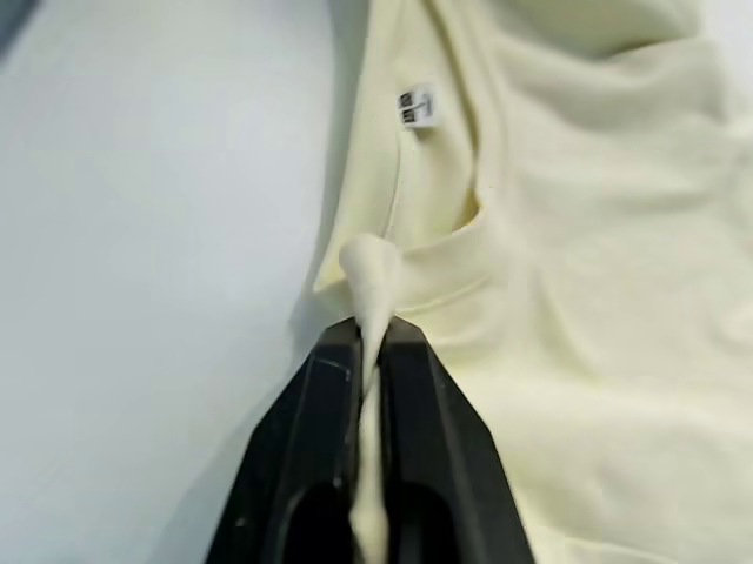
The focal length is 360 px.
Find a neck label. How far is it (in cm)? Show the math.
Position in the image: (414, 107)
Opposite edges: (398, 109), (434, 105)
Apparent span = √((434 − 398)² + (109 − 105)²) = 36 px
Physical span ≈ 1.2 cm
Depth = focal length × physical span ÷ apparent span = 360 × 1.2 ÷ 36 = 12.0 cm
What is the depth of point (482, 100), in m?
0.133
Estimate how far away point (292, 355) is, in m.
0.097
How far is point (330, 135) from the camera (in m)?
0.120
